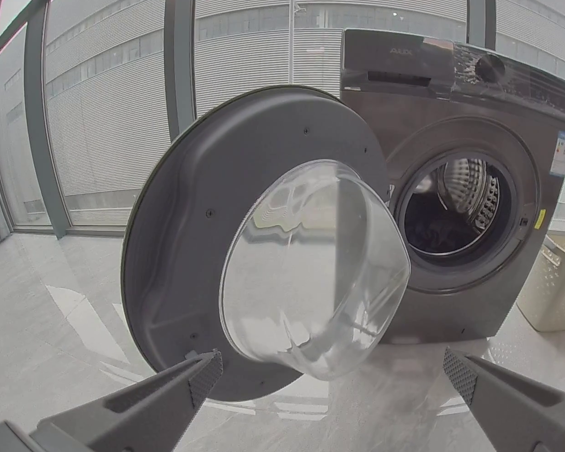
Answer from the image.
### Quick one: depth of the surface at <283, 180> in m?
0.236 metres

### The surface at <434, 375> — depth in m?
0.529 metres

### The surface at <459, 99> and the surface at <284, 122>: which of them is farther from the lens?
the surface at <459, 99>

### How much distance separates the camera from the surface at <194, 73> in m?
1.130 metres

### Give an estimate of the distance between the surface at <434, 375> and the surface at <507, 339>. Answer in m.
0.357 metres

